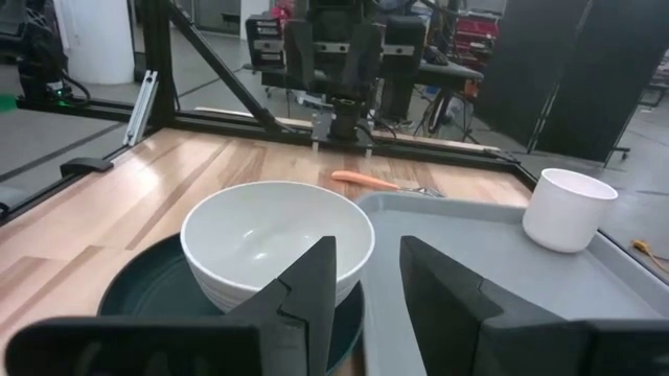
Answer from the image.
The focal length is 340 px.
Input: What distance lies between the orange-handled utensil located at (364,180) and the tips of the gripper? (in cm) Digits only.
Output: 44.8
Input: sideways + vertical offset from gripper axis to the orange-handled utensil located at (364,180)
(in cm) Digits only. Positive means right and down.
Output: 3.5, 12.3
